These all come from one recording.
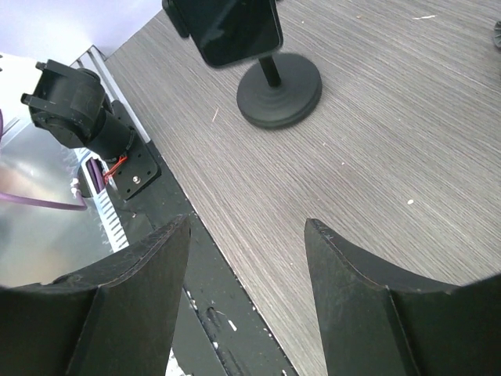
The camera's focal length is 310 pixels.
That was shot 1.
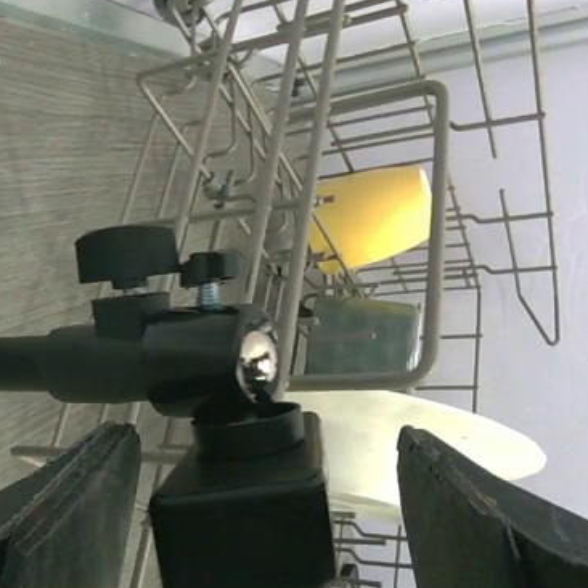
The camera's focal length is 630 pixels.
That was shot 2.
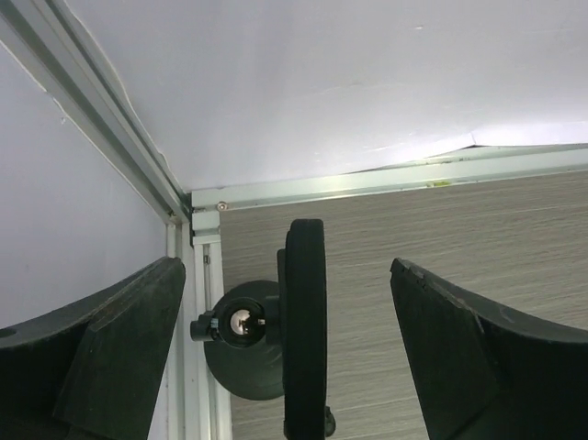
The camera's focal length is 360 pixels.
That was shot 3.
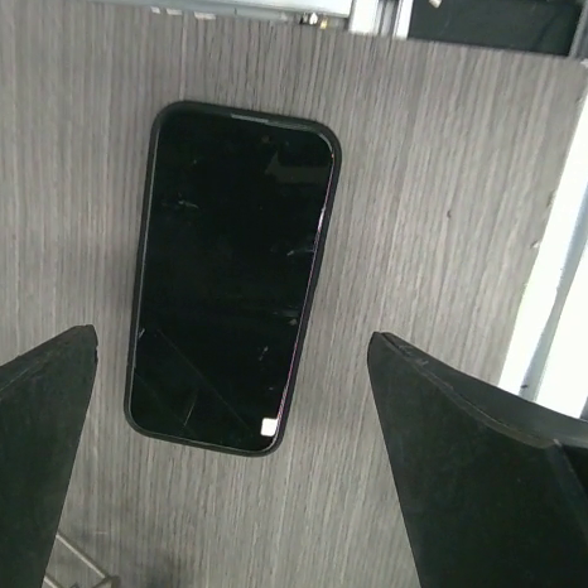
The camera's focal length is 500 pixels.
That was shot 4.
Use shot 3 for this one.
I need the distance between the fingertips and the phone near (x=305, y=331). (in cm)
3.4
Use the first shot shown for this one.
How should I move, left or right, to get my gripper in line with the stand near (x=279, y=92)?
right
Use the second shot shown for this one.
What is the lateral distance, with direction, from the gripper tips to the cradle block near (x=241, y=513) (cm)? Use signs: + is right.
-0.4
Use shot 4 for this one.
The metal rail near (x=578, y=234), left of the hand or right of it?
right
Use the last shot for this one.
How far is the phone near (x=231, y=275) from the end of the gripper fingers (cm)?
6.5
